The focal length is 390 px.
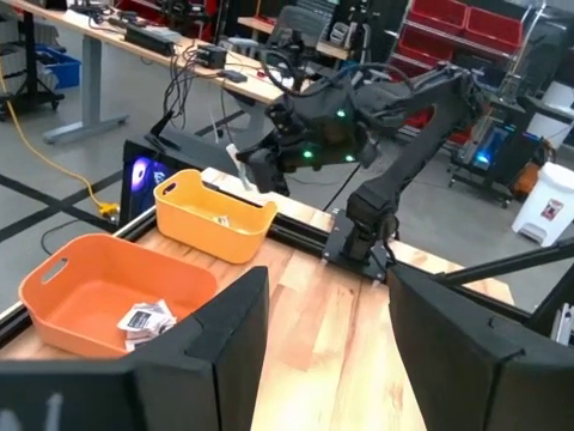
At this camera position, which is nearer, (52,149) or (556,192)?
(52,149)

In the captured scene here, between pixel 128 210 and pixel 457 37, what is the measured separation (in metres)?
3.648

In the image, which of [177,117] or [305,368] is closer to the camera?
[305,368]

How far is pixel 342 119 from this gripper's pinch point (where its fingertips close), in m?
0.416

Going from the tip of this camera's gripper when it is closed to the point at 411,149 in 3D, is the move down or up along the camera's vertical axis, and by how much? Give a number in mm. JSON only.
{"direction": "up", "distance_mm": 139}

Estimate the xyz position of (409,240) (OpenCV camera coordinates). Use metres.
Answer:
(0.847, 0.170, 2.653)

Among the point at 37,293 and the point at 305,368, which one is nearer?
the point at 37,293

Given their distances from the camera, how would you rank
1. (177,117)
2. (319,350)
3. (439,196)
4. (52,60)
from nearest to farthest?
(319,350) < (177,117) < (52,60) < (439,196)

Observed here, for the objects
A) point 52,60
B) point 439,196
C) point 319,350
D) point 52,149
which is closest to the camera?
point 319,350

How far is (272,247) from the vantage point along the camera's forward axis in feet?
2.452

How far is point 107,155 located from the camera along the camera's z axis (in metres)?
2.554

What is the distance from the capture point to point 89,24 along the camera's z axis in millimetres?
2061

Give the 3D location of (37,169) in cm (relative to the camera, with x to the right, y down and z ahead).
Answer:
(-140.4, -25.9, 219.9)

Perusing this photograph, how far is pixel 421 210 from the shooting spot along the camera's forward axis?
123.34 inches

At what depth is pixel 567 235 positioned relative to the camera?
331.2cm

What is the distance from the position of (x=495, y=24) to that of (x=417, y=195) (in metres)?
1.912

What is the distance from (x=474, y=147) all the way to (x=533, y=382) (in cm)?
416.3

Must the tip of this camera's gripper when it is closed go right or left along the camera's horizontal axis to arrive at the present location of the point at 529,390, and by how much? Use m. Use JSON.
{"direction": "right", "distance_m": 0.020}

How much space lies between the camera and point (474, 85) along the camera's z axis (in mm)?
635

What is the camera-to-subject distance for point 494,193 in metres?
3.661

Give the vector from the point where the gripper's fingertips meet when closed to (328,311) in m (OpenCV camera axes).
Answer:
(0.056, 0.140, 0.531)

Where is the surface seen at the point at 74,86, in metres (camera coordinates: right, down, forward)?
(-1.739, -1.054, 3.200)

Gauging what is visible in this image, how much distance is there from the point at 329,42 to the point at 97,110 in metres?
2.339

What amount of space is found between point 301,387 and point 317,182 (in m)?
2.657

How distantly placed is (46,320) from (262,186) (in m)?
0.317

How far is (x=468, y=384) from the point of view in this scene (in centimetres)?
6.6

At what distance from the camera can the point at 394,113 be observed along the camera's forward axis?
1.725ft
